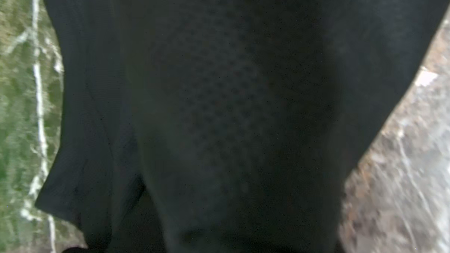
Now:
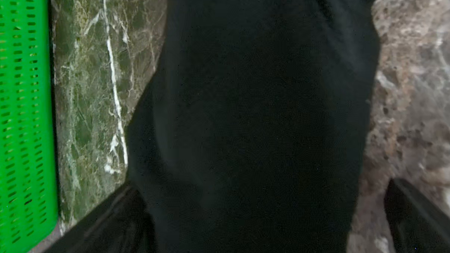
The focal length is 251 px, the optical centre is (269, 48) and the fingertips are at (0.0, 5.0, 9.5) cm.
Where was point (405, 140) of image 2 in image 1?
[361, 227]
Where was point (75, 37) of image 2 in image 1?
out of view
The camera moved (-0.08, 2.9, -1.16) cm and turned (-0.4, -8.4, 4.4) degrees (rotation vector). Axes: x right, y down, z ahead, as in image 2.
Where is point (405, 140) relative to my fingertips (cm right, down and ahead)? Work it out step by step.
Match in image 1: (361, 227)
Lens distortion: small
With the camera's turn undone = (361, 227) rotated by (0.4, 8.4, -4.4) degrees = (420, 228)
Parallax in y = 228 - 140 = 88 px
Pixels from centre = 228 - 48 = 180 px
Depth = (focal length * move down - pixels from centre * move ahead) / parallax = (251 * 2.9 - 180 * (-1.16)) / 88 = (727.9 - (-208.8)) / 88 = 936.7 / 88 = 10.6 cm
Right of the camera: about 5.8 cm
Down from the camera: about 3.7 cm
Offset = (right, down, depth) - fingertips = (5.8, 3.7, 10.6) - (0.0, 5.0, 9.5) = (5.8, -1.3, 1.1) cm
Between the fingers? no
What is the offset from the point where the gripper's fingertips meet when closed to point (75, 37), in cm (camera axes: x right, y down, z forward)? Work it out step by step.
Match in image 1: out of view, so can't triangulate
Depth: about 24.6 cm
Right of the camera = (x - centre x) * depth / focal length = (75 - 269) * 24.6 / 251 = -19.0 cm
Down from the camera = (y - centre y) * depth / focal length = (37 - 48) * 24.6 / 251 = -1.1 cm
Offset = (right, down, depth) - fingertips = (-19.0, -1.1, 24.6) - (0.0, 5.0, 9.5) = (-19.0, -6.1, 15.1) cm
Between the fingers? no
